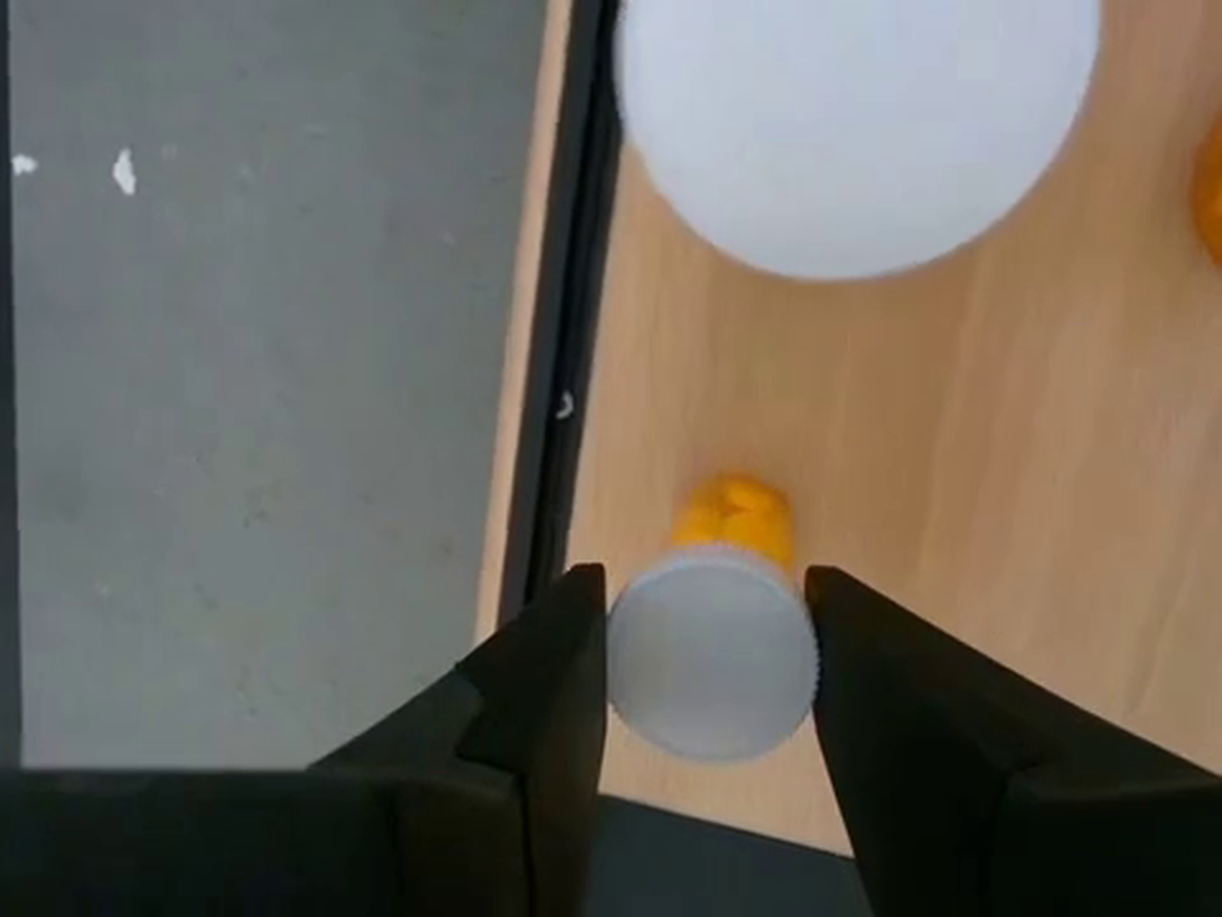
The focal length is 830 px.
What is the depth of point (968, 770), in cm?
6.5
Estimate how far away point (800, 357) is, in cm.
14.5
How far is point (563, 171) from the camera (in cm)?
15.5
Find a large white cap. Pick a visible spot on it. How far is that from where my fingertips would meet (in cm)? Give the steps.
Where the fingertips would meet: at (714, 611), depth ≈ 11.0 cm
Large white cap: at (849, 126), depth ≈ 7.6 cm
Forward = object depth − fingertip depth = 7.6 − 11.0 = -3.4 cm
Right of the fingertips ≈ 0.9 cm
Down from the fingertips ≈ -5.1 cm
Distance = √(forward² + right² + down²) = √((-3.4)² + 0.9² + (-5.1)²) = 6.2 cm
